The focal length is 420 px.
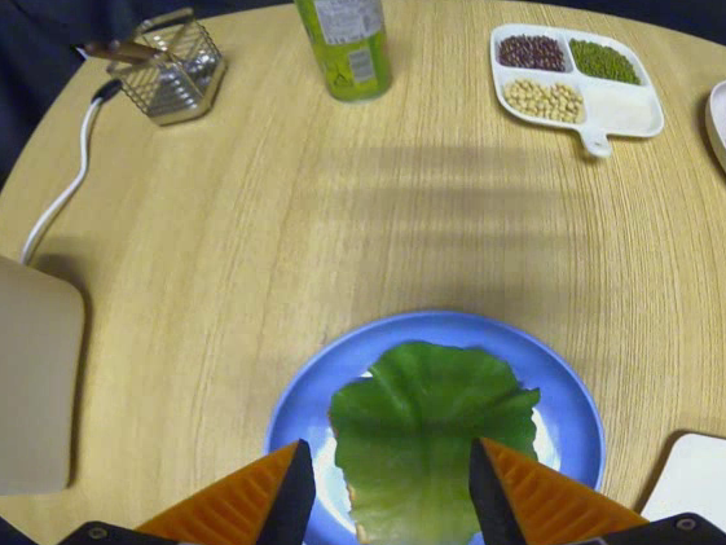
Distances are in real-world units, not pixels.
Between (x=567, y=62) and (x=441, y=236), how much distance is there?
0.251m

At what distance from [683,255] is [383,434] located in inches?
10.56

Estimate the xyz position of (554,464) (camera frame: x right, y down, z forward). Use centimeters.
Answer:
(11.8, 13.8, 22.0)

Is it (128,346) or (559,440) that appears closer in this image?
(559,440)

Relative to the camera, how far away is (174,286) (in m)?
0.330

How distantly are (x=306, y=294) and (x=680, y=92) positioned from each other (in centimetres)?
44.3

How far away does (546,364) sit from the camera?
227mm

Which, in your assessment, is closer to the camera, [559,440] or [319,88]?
[559,440]

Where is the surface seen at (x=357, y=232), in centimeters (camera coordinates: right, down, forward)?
(-0.4, -3.4, 31.6)

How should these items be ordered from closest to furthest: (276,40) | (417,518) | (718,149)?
(417,518), (718,149), (276,40)

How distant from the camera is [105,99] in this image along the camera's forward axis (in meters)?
0.458

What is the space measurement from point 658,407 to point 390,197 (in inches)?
10.56

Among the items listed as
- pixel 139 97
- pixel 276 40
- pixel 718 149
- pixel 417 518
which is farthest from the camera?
pixel 276 40

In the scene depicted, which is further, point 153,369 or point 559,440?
point 153,369

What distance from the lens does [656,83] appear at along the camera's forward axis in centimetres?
32.5

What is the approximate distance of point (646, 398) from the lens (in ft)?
0.761

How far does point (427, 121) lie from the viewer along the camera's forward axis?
342 mm

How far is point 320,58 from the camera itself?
0.307 meters

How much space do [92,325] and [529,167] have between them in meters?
0.412

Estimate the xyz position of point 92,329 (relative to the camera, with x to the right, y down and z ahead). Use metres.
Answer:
(-0.250, 0.058, 0.332)

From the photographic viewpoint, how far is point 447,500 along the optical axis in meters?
0.212

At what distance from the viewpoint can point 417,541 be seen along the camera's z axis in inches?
8.22

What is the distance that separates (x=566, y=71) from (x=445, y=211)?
21.3 cm
